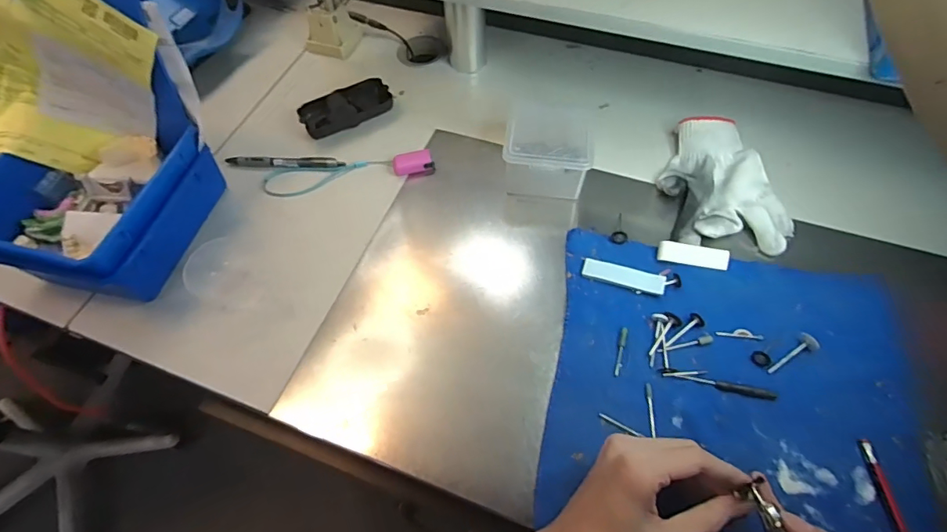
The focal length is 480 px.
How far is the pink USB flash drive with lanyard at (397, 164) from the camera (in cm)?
54.2
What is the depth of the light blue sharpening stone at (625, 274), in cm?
46.1
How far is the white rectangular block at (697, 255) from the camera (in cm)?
46.6
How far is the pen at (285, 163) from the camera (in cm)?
55.6
